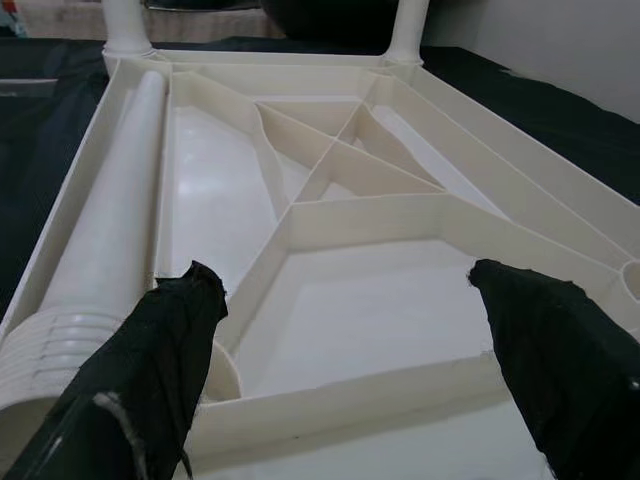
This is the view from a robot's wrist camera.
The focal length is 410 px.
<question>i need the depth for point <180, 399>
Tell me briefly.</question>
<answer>Its depth is about 74 millimetres.</answer>
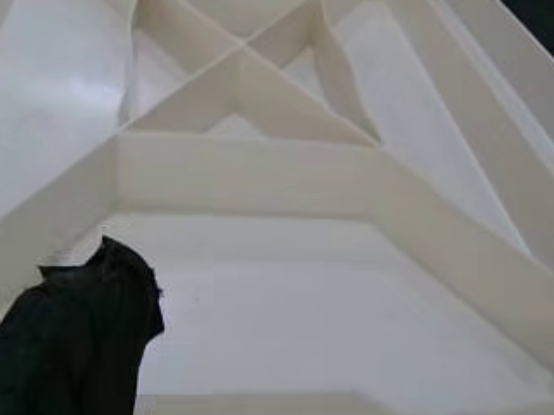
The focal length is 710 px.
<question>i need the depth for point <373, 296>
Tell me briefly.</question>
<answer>Its depth is about 227 millimetres.</answer>
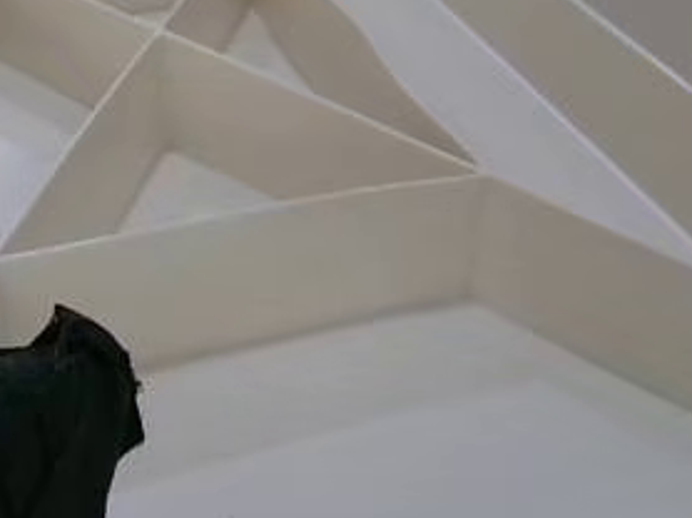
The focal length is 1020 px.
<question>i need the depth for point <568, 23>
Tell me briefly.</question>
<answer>Its depth is about 290 millimetres.</answer>
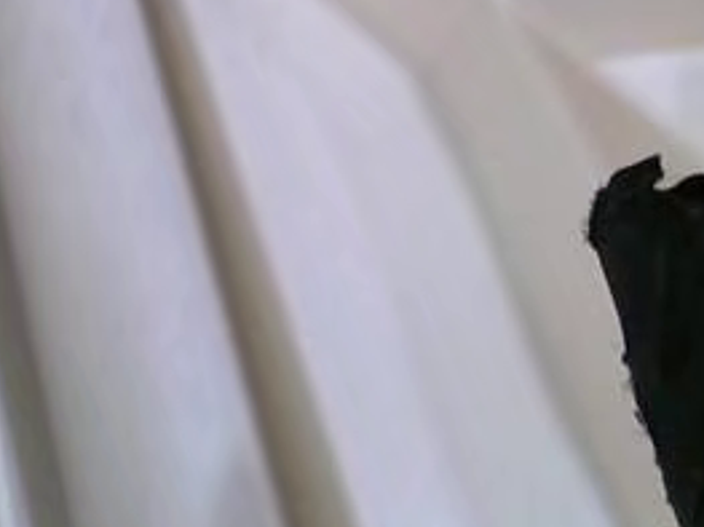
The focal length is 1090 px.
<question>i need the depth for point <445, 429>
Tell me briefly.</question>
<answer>Its depth is about 183 millimetres.</answer>
